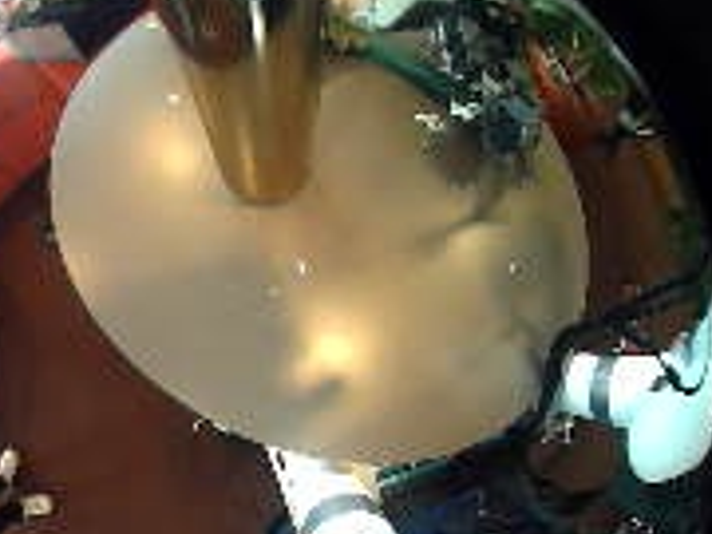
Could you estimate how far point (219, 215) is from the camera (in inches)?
13.21

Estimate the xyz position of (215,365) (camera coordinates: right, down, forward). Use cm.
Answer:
(-14.9, 10.6, 28.8)

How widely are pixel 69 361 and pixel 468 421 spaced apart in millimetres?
1340

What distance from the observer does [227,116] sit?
206 millimetres

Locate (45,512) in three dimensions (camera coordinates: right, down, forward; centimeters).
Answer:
(-122.9, 101.5, 45.0)

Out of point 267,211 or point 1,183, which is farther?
point 1,183

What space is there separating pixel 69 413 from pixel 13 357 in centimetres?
42.7

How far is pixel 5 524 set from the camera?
0.810ft

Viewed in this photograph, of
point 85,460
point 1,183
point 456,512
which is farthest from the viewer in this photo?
point 1,183

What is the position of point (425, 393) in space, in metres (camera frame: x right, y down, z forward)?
(0.091, 0.141, 0.355)

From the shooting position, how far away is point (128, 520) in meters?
0.640

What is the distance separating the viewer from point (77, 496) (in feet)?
1.902

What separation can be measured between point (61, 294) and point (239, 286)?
1.164m

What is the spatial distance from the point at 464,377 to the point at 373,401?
12.6cm

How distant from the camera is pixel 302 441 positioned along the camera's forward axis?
0.975ft

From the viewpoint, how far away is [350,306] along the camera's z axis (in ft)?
1.152

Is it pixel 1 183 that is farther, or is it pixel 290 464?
pixel 1 183

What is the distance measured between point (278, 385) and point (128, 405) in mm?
968

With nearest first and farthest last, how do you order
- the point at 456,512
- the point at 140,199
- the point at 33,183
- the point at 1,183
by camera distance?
the point at 140,199 < the point at 456,512 < the point at 1,183 < the point at 33,183

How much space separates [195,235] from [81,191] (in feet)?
0.618

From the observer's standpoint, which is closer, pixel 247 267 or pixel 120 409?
pixel 247 267

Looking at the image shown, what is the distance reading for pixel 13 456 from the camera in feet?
1.643

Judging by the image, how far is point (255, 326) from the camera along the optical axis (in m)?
0.313
